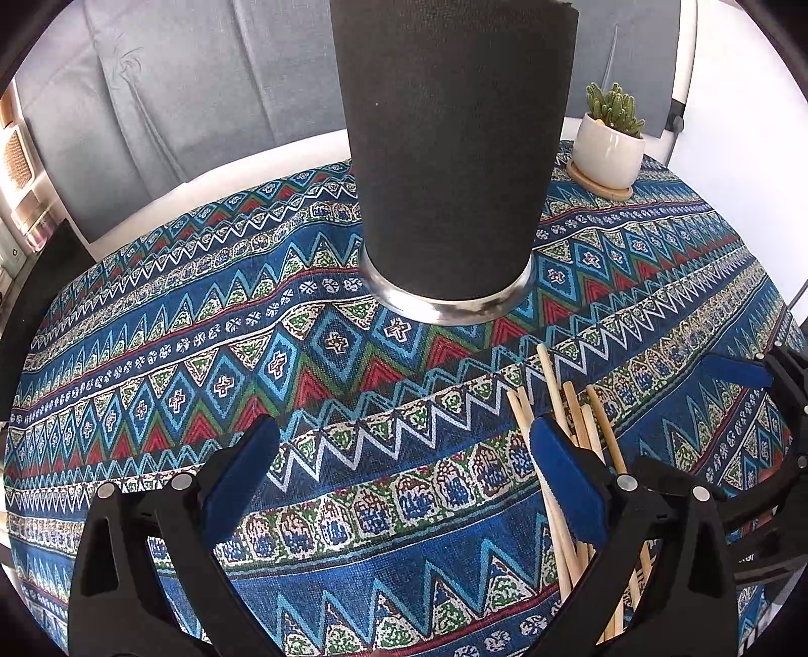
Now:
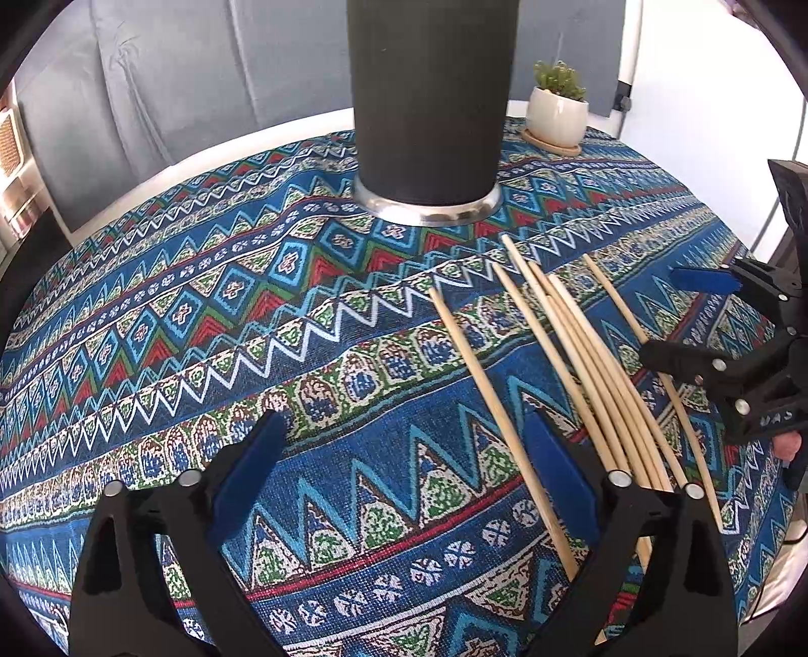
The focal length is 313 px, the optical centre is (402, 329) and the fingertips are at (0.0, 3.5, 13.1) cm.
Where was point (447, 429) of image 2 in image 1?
[409, 584]
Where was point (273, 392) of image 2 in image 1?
[257, 518]
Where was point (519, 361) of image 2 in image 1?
[498, 526]
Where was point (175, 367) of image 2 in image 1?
[172, 462]
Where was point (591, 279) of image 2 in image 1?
[616, 405]
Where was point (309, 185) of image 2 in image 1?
[310, 248]
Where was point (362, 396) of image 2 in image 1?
[335, 542]
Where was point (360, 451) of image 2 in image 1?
[331, 586]
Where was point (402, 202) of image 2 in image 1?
[411, 293]
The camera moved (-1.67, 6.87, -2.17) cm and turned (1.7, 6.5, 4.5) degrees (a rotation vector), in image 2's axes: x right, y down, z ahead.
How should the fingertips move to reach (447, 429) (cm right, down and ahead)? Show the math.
In image 1: (409, 584)
Lens distortion: too large to triangulate
Depth: about 11.7 cm
Right of the camera: about 1.8 cm
Down from the camera: about 3.9 cm
Offset = (right, down, depth) - fingertips = (1.8, 3.9, 11.7) - (0.0, 3.5, 13.1) = (1.8, 0.4, -1.4) cm
Would closing now pinch that exact spot? yes
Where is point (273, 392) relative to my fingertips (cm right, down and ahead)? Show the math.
In image 1: (257, 518)
Lens distortion: too large to triangulate
Depth: about 12.4 cm
Right of the camera: about -5.5 cm
Down from the camera: about 2.7 cm
Offset = (right, down, depth) - fingertips = (-5.5, 2.7, 12.4) - (0.0, 3.5, 13.1) = (-5.5, -0.8, -0.7) cm
Would closing now pinch that exact spot? no
